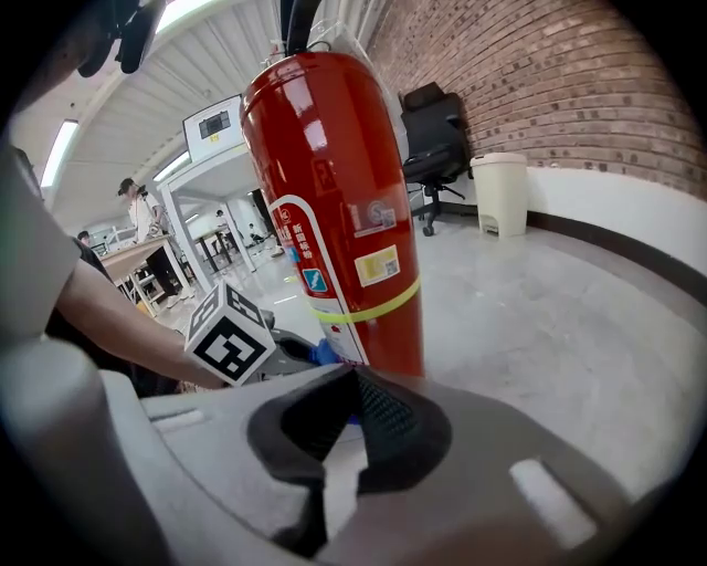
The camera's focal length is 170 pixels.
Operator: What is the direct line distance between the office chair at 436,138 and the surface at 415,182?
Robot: About 47 centimeters.
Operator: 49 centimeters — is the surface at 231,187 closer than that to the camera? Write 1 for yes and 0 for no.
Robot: 0
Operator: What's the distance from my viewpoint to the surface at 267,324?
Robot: About 20 centimeters.
